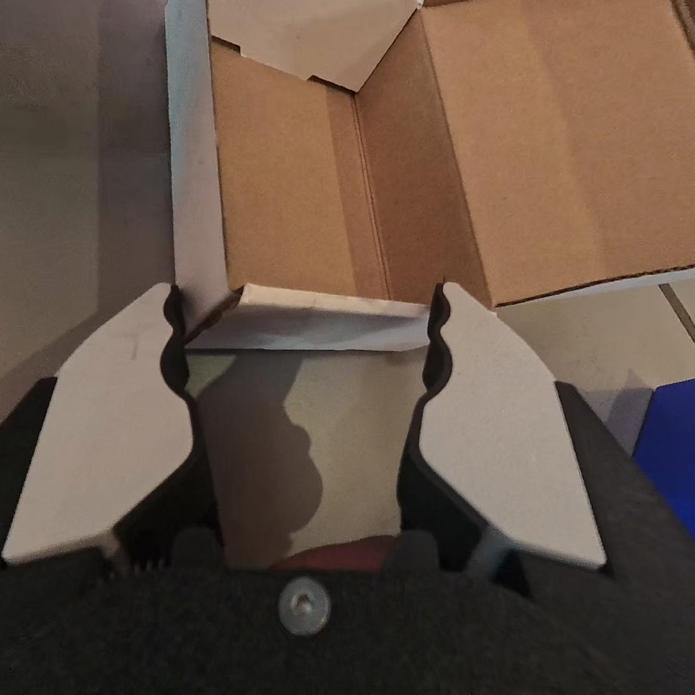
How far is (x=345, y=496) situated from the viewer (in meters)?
0.168

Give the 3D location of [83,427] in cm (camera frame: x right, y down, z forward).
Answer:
(-4.9, 1.4, 7.3)

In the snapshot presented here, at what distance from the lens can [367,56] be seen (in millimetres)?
201

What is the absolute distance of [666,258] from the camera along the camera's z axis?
0.530ft

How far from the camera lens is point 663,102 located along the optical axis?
16.9 cm

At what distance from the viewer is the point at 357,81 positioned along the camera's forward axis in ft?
0.699

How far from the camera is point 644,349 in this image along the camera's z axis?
35.9cm

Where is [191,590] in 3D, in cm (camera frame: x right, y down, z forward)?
(-1.9, 2.9, 5.1)

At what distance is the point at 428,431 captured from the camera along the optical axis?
79mm

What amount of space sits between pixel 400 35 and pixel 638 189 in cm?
12.7

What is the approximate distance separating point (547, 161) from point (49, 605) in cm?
19.7

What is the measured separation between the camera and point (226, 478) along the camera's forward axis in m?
0.142

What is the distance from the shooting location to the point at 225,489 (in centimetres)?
14.1

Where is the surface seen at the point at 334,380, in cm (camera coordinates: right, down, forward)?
(-0.8, 1.3, 17.7)
